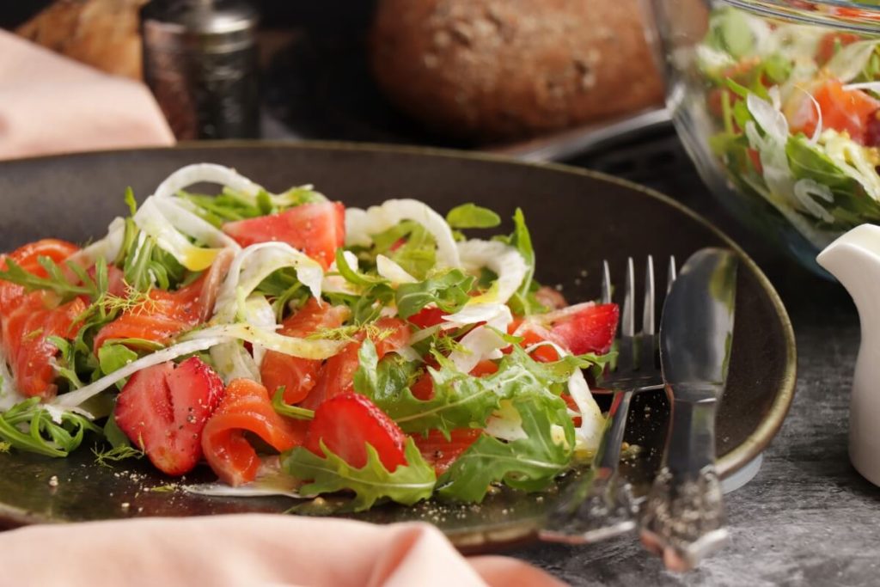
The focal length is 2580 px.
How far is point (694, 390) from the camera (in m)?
0.674
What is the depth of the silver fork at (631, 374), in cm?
65.9
